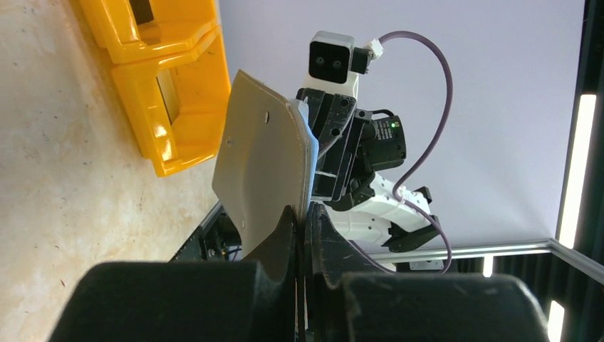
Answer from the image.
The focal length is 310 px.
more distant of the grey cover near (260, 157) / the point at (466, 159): The point at (466, 159)
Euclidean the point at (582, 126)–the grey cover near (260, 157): 2.7 m
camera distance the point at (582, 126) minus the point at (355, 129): 1.7 m
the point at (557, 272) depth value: 2.3 m
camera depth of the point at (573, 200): 2.1 m
